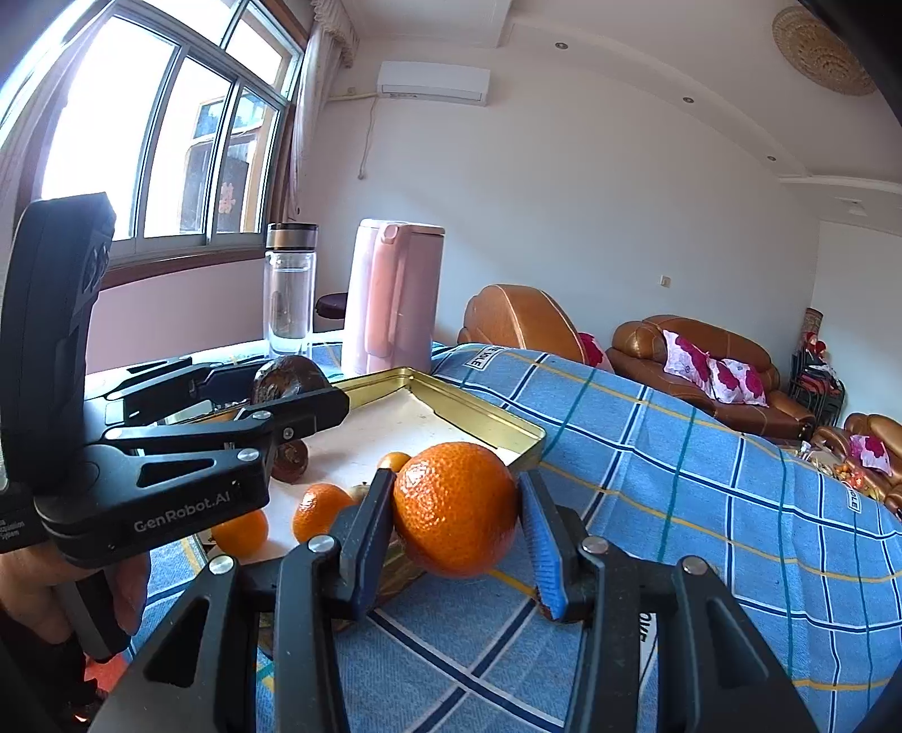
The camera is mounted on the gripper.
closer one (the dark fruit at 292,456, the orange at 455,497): The orange
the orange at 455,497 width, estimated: 4 cm
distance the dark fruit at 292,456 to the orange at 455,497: 21 cm
